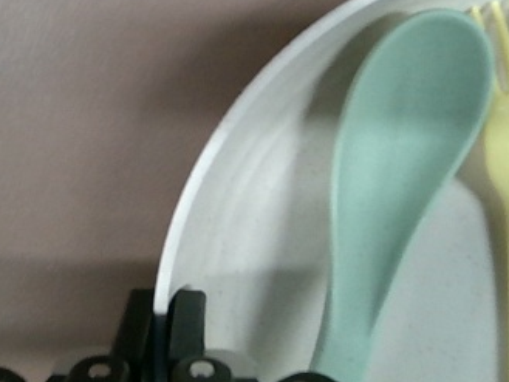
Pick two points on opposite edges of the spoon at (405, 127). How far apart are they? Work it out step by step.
Actual size ≈ 8.5 cm
Edges: (328, 293), (459, 13)
Size in pixels = √((459 - 328)² + (293 - 13)²) = 309 px
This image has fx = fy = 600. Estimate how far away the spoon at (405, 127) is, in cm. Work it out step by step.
Depth = focal length × actual size / size in pixels = 600 × 8.5 / 309 = 16.5 cm
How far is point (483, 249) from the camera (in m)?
0.187
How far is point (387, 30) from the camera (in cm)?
16.6
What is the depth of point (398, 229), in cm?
17.0
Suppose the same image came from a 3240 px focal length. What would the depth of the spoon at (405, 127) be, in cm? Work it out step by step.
Depth = focal length × actual size / size in pixels = 3240 × 8.5 / 309 = 89.1 cm
